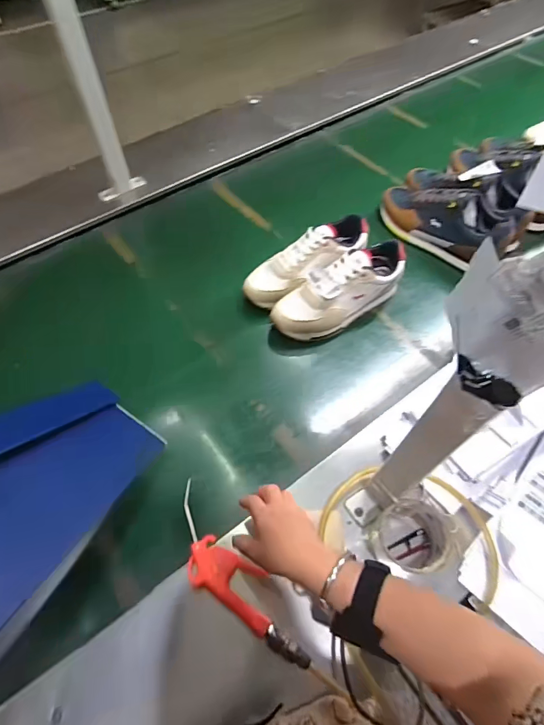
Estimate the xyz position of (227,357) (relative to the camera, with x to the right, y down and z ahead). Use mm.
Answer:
(-84, -11, 748)

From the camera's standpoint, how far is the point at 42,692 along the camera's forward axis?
449 mm

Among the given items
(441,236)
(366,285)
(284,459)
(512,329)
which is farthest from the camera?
(441,236)

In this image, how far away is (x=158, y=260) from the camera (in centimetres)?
87.0

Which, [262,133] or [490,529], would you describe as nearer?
[490,529]

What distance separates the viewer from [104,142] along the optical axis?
837mm

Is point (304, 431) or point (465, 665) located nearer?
point (465, 665)

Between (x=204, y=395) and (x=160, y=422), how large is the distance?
91 millimetres

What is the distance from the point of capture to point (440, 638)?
1.073 feet

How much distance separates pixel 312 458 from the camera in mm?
639

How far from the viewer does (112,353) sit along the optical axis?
0.689 metres

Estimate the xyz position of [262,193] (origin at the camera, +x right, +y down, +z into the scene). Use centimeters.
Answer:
(-2.8, -45.0, 105.5)

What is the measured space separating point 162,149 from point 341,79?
1.991 ft

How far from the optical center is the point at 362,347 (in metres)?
0.757

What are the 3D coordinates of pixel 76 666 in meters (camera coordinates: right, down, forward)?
(-0.231, 0.358, 0.463)

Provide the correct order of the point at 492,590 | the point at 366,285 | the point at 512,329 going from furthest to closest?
the point at 366,285, the point at 492,590, the point at 512,329

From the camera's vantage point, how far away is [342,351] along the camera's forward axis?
75.6 cm

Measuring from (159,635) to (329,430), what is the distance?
1.203 feet

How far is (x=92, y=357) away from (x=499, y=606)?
2.224ft

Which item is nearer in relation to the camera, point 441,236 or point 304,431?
point 304,431

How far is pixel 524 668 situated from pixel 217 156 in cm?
113.3

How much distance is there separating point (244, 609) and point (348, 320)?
1.654 feet

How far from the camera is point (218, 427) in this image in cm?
66.1
